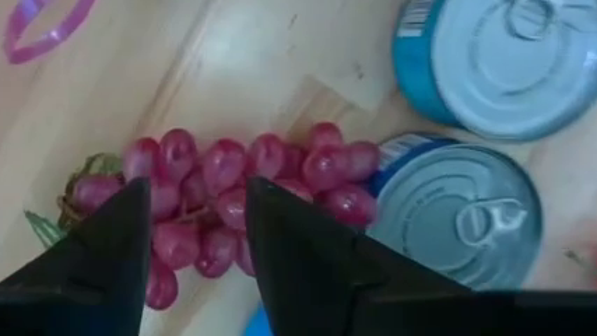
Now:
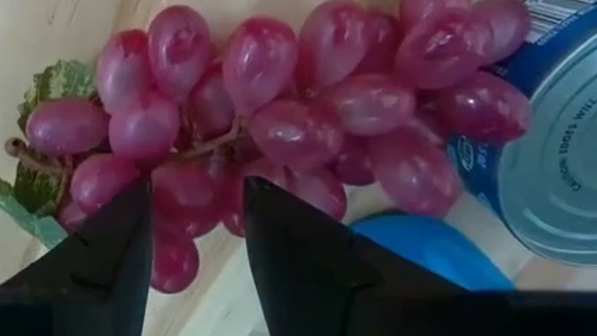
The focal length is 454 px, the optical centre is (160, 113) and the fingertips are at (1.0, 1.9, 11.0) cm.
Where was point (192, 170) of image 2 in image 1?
[180, 230]
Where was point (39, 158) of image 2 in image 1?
[76, 210]
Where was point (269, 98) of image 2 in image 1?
[228, 187]
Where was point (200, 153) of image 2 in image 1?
[185, 220]
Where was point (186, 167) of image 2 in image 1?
[176, 226]
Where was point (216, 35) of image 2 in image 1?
[196, 149]
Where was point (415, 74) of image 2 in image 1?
[312, 181]
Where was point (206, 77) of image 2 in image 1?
[193, 171]
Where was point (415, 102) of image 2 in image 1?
[313, 197]
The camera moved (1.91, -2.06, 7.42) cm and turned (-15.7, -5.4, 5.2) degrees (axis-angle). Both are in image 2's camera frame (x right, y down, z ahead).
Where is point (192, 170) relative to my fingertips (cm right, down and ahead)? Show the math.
Match in image 1: (180, 230)
Lens distortion: small
Corrected for the turn = (180, 230) rotated by (15.7, 5.4, -5.2) degrees = (227, 100)
Parallax in y = 100 − 170 = -70 px
Pixels from centre = 100 − 113 = -13 px
Depth = (focal length × move down − pixels from centre × move ahead) ÷ parallax = (454 × (-2.06) − (-13) × 7.42) ÷ (-70) = (-935.24 − (-96.46)) ÷ (-70) = -838.78 ÷ (-70) = 12.0 cm
Right of the camera = (x − centre x) × depth ÷ focal length = (192 − 160) × 12.0 ÷ 454 = 0.8 cm
Down from the camera = (y − centre y) × depth ÷ focal length = (170 − 113) × 12.0 ÷ 454 = 1.5 cm
From the fingertips = (right, down, depth) − fingertips = (0.8, 1.5, 12.0) − (1.0, 1.9, 11.0) = (-0.2, -0.4, 1.0) cm
Between the fingers? maybe
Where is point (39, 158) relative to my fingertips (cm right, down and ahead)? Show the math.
Match in image 1: (76, 210)
Lens distortion: small
Corrected for the turn = (76, 210) rotated by (15.7, 5.4, -5.2) degrees = (124, 89)
Parallax in x = 124 − 39 = 85 px
Pixels from centre = 124 − 160 = -36 px
Depth = (focal length × move right − pixels from centre × move ahead) ÷ parallax = (454 × 1.91 − (-36) × 7.42) ÷ 85 = (867.14 − (-267.12)) ÷ 85 = 1134.26 ÷ 85 = 13.3 cm
Right of the camera = (x − centre x) × depth ÷ focal length = (39 − 160) × 13.3 ÷ 454 = -3.5 cm
Down from the camera = (y − centre y) × depth ÷ focal length = (158 − 113) × 13.3 ÷ 454 = 1.3 cm
From the fingertips = (right, down, depth) − fingertips = (-3.5, 1.3, 13.3) − (1.0, 1.9, 11.0) = (-4.5, -0.6, 2.3) cm
Between the fingers? no
